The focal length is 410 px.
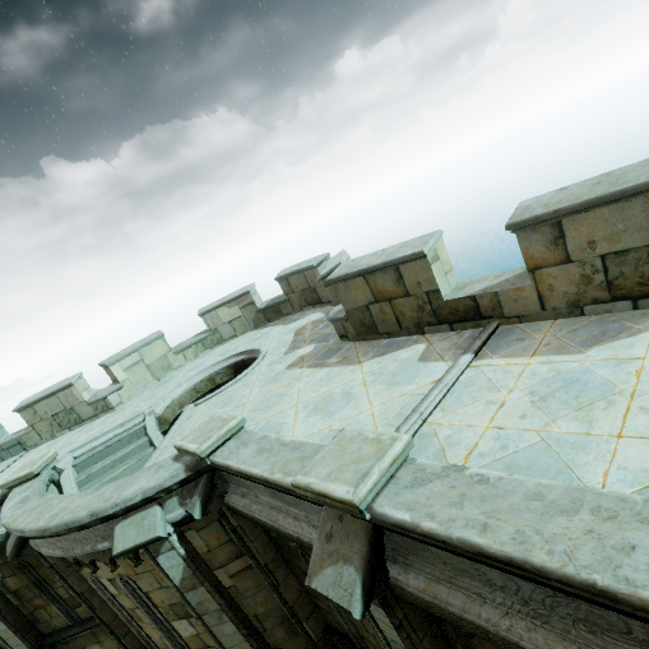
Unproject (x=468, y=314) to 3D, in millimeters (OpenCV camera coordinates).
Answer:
(2279, -140, 6390)

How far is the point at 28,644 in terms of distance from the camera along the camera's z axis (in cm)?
1093

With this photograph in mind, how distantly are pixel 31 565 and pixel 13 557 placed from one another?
375cm

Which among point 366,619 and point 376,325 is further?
point 376,325

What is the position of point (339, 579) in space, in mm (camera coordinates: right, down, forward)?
(147, 2441, 3727)

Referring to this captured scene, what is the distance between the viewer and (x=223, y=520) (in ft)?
22.1

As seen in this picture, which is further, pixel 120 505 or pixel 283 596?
pixel 283 596

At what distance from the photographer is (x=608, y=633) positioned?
2.47 m

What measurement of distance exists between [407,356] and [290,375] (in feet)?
9.39

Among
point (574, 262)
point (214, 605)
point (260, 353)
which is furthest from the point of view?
point (260, 353)

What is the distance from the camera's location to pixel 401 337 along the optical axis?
761 centimetres

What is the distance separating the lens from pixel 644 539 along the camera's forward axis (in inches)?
87.9

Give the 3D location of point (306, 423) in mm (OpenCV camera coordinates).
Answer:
(-264, 1515, 6061)

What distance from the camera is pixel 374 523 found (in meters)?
3.70

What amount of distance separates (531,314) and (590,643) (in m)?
4.06

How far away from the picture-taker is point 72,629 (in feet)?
36.5

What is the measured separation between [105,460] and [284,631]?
246 inches

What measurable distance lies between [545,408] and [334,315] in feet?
17.4

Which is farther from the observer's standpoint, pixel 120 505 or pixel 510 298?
pixel 120 505

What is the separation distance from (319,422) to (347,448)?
5.82 feet

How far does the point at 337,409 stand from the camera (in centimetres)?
602

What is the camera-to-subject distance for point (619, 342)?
4370mm

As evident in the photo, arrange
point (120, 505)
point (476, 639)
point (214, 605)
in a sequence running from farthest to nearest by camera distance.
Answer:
point (214, 605), point (120, 505), point (476, 639)
